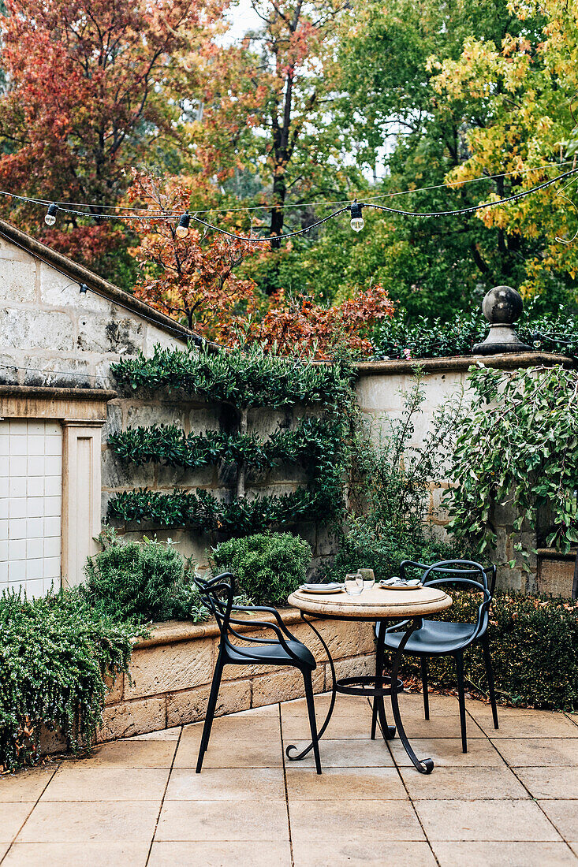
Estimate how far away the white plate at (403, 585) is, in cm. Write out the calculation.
Endpoints: (378, 585), (422, 585)
True size ≈ 24.8 cm
Apparent size = 422 - 378 = 44 px
Focal length ≈ 790 px
Distance from the camera = focal length × true size / apparent size = 790 × 24.8 / 44 = 445.3 cm
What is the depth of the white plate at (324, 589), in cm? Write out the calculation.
Endpoints: (299, 589), (344, 587)
True size ≈ 24.5 cm
Apparent size = √((344 - 299)² + (589 - 587)²) = 45 px
Distance from the camera = focal length × true size / apparent size = 790 × 24.5 / 45 = 430.1 cm
